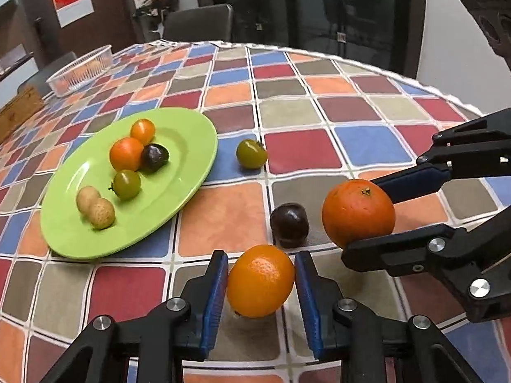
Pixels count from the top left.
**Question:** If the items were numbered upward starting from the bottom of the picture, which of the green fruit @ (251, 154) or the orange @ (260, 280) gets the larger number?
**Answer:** the green fruit

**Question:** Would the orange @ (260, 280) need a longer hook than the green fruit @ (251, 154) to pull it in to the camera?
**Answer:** no

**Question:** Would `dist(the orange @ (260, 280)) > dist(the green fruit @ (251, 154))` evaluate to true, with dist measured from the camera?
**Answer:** no

